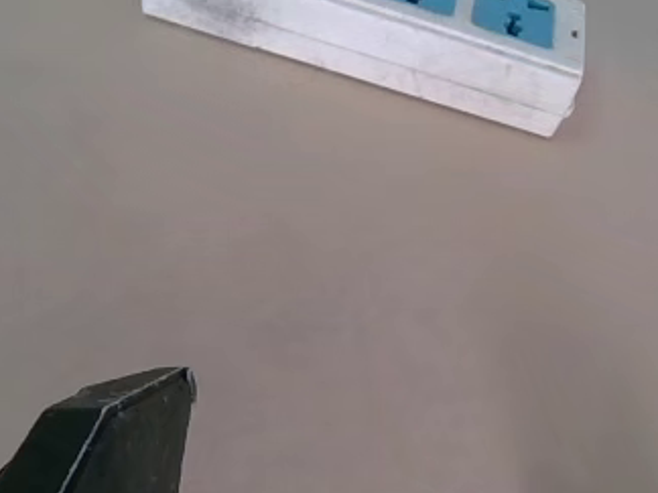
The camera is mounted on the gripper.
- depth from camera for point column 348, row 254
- 29.3 cm
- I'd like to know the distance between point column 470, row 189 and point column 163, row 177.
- 12.1 cm
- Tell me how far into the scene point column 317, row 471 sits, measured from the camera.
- 23.9 cm
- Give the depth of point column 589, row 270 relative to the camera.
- 31.6 cm
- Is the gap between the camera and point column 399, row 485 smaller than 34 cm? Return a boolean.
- true
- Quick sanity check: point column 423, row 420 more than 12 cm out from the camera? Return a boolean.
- true
